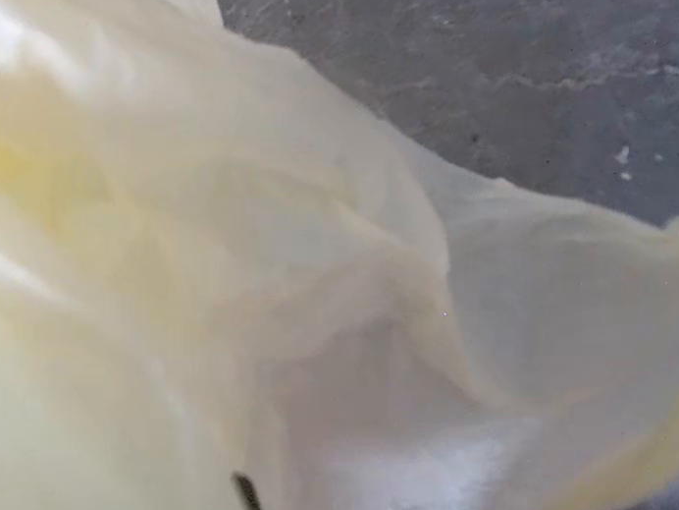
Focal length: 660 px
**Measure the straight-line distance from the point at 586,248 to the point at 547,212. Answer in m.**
Approximately 0.01 meters.

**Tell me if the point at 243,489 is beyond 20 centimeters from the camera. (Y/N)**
N.

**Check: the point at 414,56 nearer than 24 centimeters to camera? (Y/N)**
Y.

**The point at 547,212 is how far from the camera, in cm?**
Approximately 15 centimeters.

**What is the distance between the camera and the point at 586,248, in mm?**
Approximately 145 millimeters.

